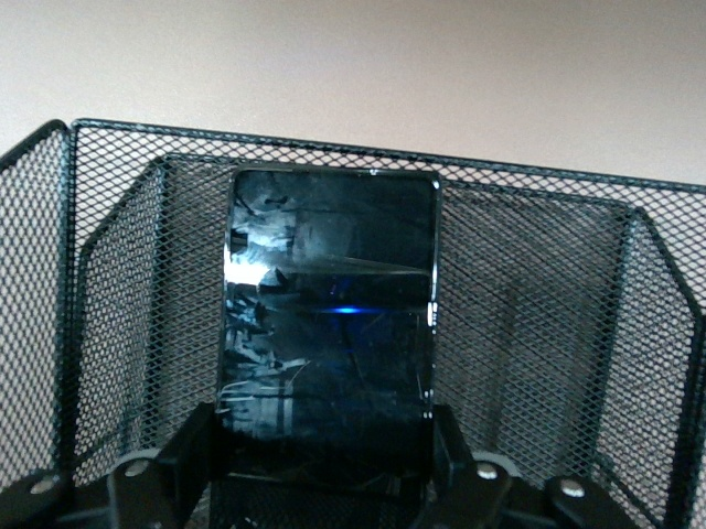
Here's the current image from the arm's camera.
Seen from the wrist camera, the long black phone near (330,309) is offset from the fingertips by 2 mm right.
To face the long black phone near (330,309) head-on, the arm should shift in its camera frame up.
Seen from the camera, the long black phone near (330,309) lies at a depth of 141 mm.
